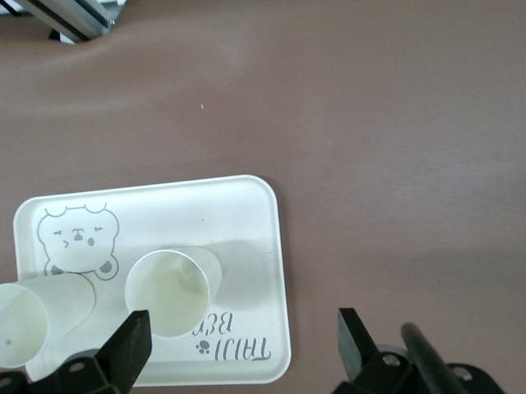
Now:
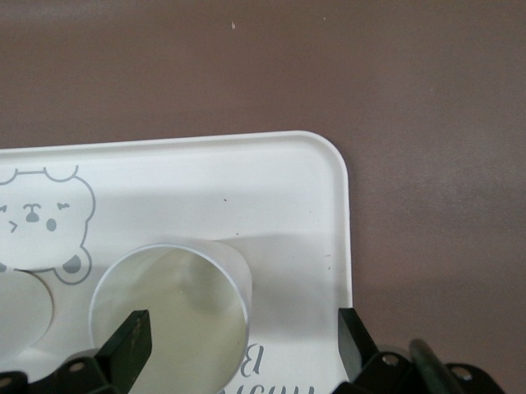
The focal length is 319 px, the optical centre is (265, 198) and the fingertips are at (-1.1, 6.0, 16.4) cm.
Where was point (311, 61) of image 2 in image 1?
[253, 129]
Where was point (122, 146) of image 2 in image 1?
[134, 189]
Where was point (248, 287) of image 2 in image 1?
[218, 276]
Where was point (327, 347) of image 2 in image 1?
[272, 312]
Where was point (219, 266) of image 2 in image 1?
[198, 264]
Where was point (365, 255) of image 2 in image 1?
[293, 250]
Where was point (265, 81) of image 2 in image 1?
[224, 142]
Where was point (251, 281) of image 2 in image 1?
[221, 271]
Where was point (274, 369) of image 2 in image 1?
[239, 328]
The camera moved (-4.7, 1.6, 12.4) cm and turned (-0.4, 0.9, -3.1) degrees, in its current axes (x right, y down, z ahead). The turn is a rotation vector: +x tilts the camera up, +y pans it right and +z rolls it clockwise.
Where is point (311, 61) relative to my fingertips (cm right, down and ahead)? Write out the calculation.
Same point in image 1: (253, 129)
Lens distortion: small
With the camera's turn undone = (253, 129) rotated by (0.4, -0.9, 3.1) degrees = (252, 126)
Disparity in y = 126 − 61 = 65 px
Pixels from centre = 126 − 198 = -72 px
Depth = (focal length × move down − pixels from centre × move ahead) ÷ disparity = (319 × 1.6 − (-72) × 12.4) ÷ 65 = (510.4 − (-892.8)) ÷ 65 = 1403.2 ÷ 65 = 21.6 cm
Right of the camera = (x − centre x) × depth ÷ focal length = (311 − 265) × 21.6 ÷ 319 = 3.1 cm
Down from the camera = (y − centre y) × depth ÷ focal length = (61 − 198) × 21.6 ÷ 319 = -9.3 cm
From the fingertips = (right, down, depth) − fingertips = (3.1, -9.3, 21.6) − (-1.1, 6.0, 16.4) = (4.2, -15.3, 5.2) cm
Is that point where the fingertips would close? no
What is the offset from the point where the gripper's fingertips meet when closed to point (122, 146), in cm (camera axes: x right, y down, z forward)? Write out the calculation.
Same point in image 1: (134, 189)
Lens distortion: small
With the camera's turn undone = (134, 189) rotated by (0.4, -0.9, 3.1) degrees = (129, 179)
Disparity in y = 179 − 146 = 33 px
Pixels from centre = 179 − 198 = -19 px
Depth = (focal length × move down − pixels from centre × move ahead) ÷ disparity = (319 × 1.6 − (-19) × 12.4) ÷ 33 = (510.4 − (-235.6)) ÷ 33 = 746 ÷ 33 = 22.6 cm
Right of the camera = (x − centre x) × depth ÷ focal length = (122 − 265) × 22.6 ÷ 319 = -10.1 cm
Down from the camera = (y − centre y) × depth ÷ focal length = (146 − 198) × 22.6 ÷ 319 = -3.7 cm
From the fingertips = (right, down, depth) − fingertips = (-10.1, -3.7, 22.6) − (-1.1, 6.0, 16.4) = (-9.0, -9.7, 6.2) cm
Is that point where the fingertips would close? no
